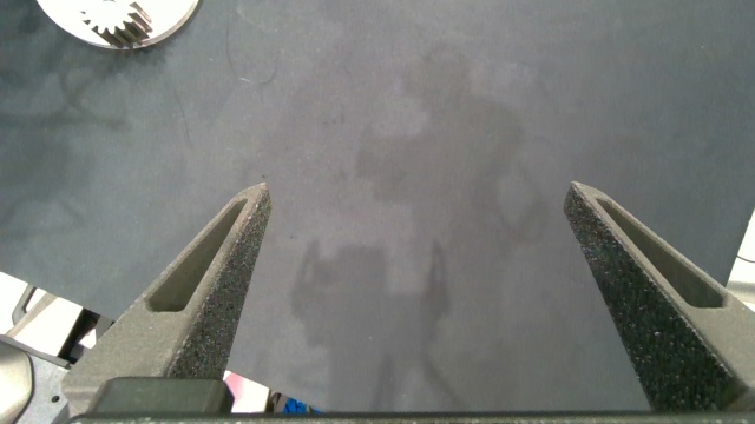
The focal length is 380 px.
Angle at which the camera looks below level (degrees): 85
